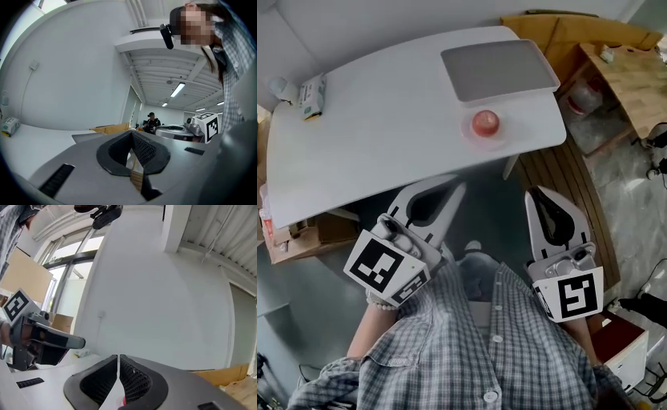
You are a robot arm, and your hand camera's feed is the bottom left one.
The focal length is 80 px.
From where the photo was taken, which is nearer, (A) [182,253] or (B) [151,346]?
(B) [151,346]

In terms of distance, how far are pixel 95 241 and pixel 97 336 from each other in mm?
2670

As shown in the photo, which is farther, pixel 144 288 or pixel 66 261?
pixel 66 261

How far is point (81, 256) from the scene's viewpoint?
5.642 ft

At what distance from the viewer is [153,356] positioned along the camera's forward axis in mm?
864

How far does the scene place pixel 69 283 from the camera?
1.660 m

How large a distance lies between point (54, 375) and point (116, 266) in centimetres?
140.1

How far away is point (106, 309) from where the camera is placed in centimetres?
106.9

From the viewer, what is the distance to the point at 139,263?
1.197 meters

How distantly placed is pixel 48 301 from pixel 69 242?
2.344m

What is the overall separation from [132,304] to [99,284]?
57.7cm

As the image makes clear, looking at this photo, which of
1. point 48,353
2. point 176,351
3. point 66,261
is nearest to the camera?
point 48,353

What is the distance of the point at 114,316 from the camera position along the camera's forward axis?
3.395ft

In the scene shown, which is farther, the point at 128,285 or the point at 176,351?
the point at 128,285

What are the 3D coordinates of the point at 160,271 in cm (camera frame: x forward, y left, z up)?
(113.4, -45.5, 51.7)

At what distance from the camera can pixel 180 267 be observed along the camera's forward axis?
1.123 meters

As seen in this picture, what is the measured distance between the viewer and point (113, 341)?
0.954 metres

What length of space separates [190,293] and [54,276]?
334.5cm

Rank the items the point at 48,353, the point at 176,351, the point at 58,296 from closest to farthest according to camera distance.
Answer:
1. the point at 48,353
2. the point at 176,351
3. the point at 58,296

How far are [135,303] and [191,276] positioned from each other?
0.930 metres

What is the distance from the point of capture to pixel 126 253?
4.196ft

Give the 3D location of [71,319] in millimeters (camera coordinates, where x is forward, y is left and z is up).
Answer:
(1098, 854, -176)

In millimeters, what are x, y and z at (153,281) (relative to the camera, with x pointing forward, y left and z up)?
(1103, -331, 348)
